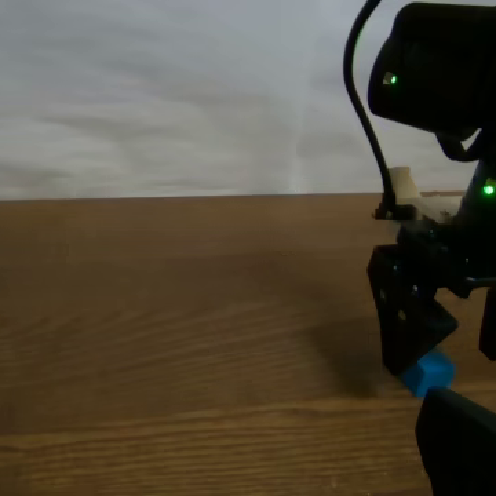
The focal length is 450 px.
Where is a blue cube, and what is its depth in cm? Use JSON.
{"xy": [429, 372], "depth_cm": 33.1}
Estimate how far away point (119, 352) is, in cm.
36.8
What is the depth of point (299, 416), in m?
0.318
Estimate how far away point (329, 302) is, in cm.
44.2
